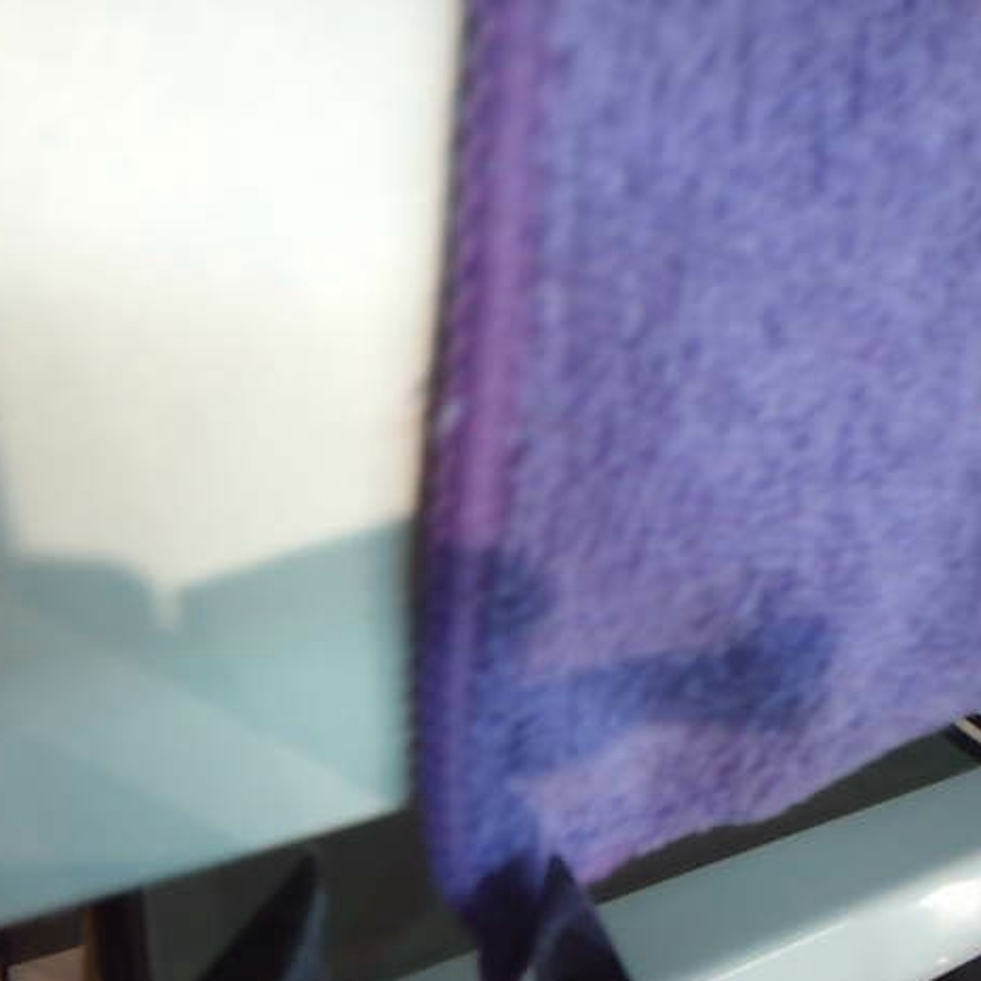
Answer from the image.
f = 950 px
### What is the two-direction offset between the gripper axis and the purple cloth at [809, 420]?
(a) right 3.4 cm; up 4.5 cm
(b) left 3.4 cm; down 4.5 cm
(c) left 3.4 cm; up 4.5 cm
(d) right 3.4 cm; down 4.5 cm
a

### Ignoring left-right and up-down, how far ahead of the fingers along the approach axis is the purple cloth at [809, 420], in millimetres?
14 mm.

